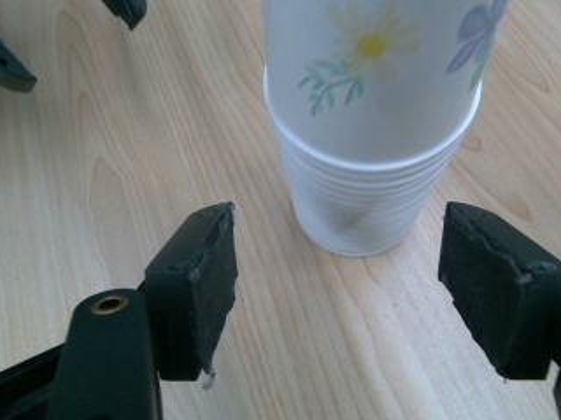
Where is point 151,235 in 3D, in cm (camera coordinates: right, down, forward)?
(-7.6, 1.5, 23.3)

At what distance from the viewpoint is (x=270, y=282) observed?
21.3cm

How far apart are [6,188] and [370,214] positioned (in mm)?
241

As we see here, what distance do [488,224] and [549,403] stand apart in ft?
0.493

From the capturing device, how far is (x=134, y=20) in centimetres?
20.7

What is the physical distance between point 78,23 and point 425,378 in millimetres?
348

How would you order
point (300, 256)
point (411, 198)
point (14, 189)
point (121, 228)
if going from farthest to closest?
point (14, 189), point (121, 228), point (300, 256), point (411, 198)

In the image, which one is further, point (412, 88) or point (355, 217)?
point (355, 217)

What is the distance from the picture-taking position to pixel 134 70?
282 mm

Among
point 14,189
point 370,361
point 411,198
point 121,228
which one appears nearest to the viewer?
point 411,198

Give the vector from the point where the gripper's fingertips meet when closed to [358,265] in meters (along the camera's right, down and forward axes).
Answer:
(0.027, 0.024, 0.098)

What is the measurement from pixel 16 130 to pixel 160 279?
0.272 meters

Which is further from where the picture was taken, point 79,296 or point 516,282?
point 79,296

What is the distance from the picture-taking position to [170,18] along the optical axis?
0.297m

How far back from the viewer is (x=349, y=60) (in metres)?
0.087

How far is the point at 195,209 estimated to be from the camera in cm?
23.5

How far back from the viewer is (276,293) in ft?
0.689

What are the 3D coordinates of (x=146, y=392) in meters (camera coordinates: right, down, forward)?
(-0.018, 0.024, 0.051)

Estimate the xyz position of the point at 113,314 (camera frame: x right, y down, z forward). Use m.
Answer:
(-0.028, 0.018, 0.066)

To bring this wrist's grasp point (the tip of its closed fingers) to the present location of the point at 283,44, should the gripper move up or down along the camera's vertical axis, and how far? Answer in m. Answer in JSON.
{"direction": "up", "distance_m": 0.049}

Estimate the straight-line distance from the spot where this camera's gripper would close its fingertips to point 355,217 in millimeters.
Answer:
48

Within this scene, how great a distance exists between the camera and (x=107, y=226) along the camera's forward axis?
0.240 metres

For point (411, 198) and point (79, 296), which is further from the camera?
point (79, 296)

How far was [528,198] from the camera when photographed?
208mm

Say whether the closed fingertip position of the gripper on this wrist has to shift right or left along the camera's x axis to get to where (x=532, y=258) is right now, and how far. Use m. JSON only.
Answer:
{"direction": "right", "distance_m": 0.030}

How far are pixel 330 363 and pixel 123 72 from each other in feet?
0.797

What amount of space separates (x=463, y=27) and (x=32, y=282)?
10.00 inches
